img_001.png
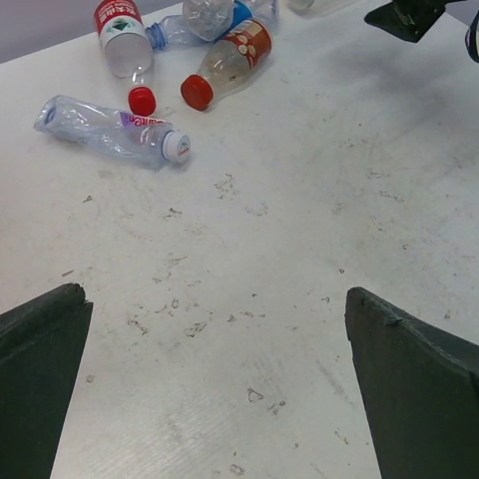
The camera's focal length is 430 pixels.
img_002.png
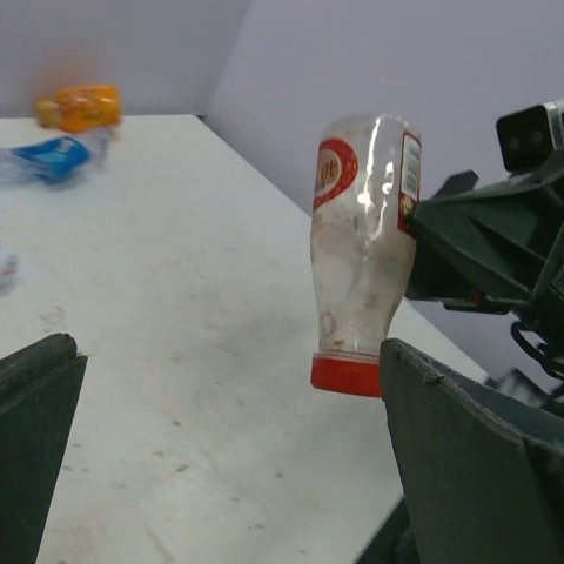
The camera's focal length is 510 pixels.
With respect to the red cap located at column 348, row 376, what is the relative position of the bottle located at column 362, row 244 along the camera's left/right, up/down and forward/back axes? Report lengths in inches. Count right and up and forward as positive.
[+0.3, +2.6, +0.0]
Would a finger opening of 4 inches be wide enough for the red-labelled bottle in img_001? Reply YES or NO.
YES.
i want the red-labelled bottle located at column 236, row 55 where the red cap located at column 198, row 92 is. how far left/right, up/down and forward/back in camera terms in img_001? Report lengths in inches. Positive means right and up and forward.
[-1.8, -2.0, -0.6]
